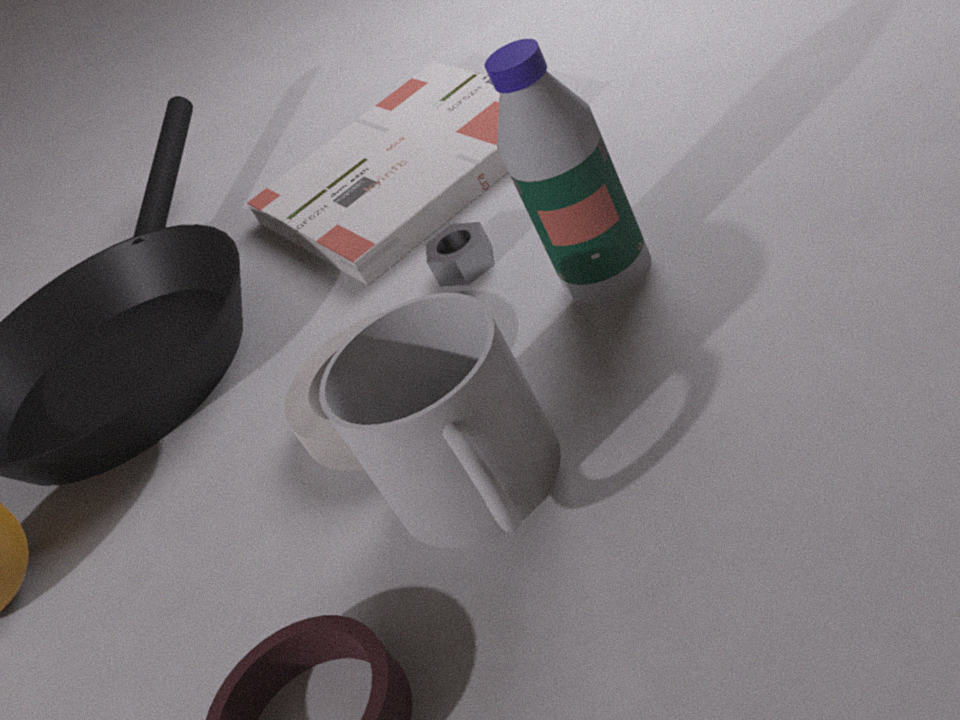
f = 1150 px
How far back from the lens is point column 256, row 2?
About 52.9 inches

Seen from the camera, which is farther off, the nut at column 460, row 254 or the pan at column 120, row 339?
The pan

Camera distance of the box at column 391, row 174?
About 32.9 inches

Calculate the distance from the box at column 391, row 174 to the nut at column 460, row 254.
About 5.7 inches

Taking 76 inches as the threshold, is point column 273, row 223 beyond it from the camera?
No

